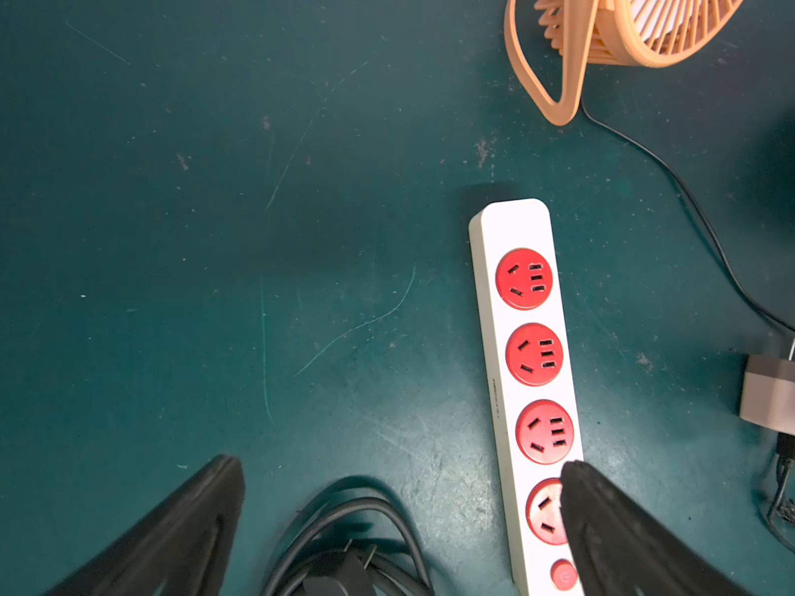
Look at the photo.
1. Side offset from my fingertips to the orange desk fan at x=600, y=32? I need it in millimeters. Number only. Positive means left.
-110
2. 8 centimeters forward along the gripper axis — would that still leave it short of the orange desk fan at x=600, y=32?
yes
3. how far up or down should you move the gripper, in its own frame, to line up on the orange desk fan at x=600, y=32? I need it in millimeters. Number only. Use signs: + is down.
-124
